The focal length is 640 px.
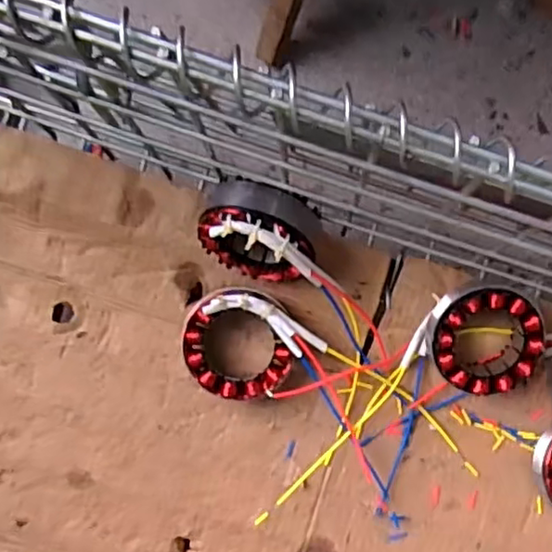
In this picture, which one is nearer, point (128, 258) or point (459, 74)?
point (128, 258)

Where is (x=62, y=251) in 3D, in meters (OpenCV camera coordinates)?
(-0.169, -0.017, 0.542)

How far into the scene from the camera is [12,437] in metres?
0.544

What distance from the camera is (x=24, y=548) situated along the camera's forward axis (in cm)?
52.6

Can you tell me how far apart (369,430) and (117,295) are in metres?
0.235

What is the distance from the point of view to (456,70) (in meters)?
0.673

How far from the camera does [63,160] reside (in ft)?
1.701

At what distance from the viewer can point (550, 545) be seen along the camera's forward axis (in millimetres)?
506

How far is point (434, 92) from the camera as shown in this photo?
0.672m

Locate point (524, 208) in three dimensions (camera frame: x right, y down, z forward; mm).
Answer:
(130, -35, 329)

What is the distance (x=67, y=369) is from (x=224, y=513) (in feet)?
0.568

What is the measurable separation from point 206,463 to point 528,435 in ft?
0.890

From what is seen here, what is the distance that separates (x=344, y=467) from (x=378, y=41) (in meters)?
0.433

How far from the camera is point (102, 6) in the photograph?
2.238 feet

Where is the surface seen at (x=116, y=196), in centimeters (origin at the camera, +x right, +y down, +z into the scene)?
(-12.2, -6.0, 52.3)

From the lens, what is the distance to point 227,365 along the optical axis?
53.0 centimetres

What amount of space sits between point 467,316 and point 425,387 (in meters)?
0.082

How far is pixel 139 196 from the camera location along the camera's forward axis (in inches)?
20.64

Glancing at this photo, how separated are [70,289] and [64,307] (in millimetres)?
16

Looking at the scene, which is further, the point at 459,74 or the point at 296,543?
the point at 459,74

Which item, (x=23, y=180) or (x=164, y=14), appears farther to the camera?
(x=164, y=14)
